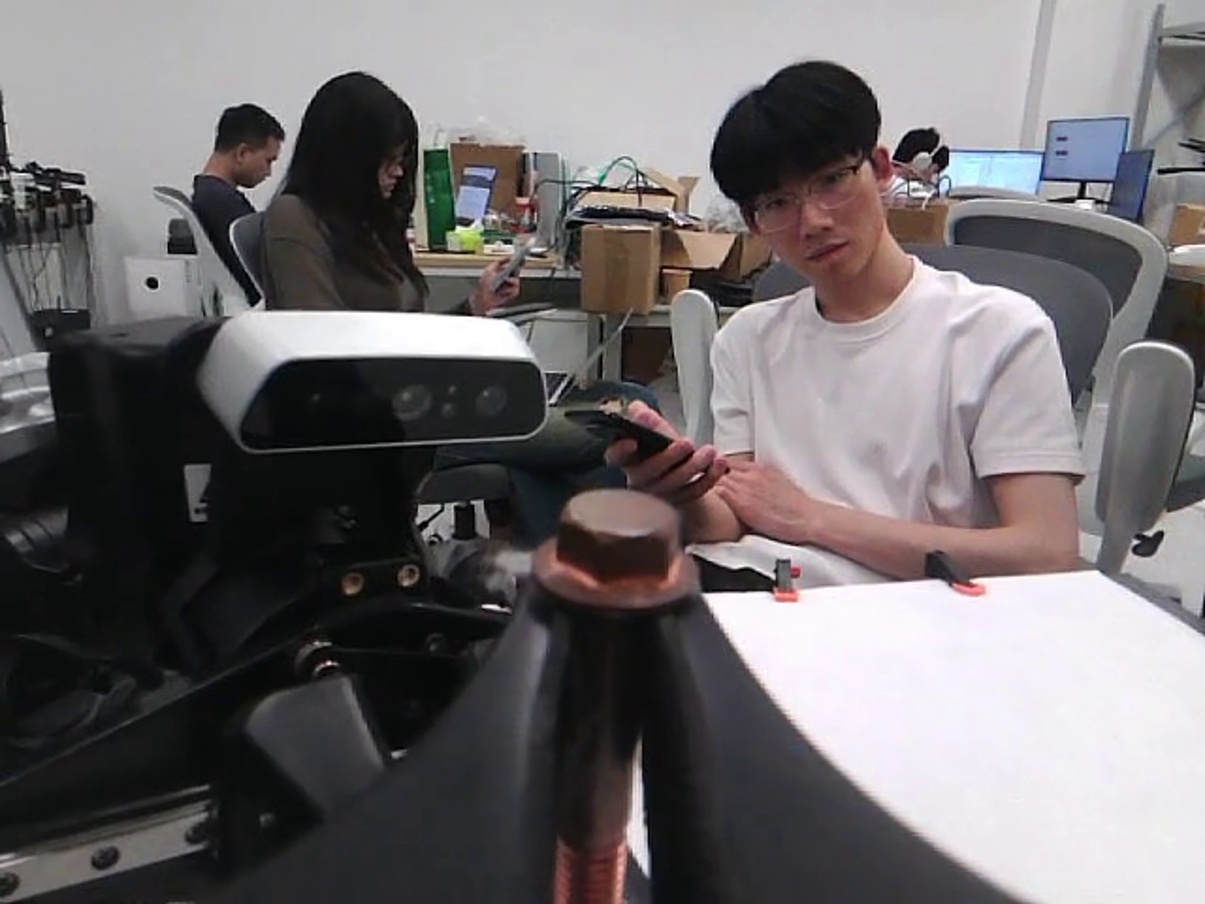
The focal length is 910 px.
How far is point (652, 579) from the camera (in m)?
0.10
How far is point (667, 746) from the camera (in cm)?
9.2
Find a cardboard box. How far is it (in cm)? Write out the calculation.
Position in the image: (622, 255)
Endpoints: (620, 226), (620, 311)
Size in pixels = 311 - 226 = 85 px
True size: about 18.7 cm
Distance = focal length * true size / size in pixels = 910 * 18.7 / 85 = 200.2 cm
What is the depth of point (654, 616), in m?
0.10
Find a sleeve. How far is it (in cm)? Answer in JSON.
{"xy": [1027, 434], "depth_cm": 86.5}
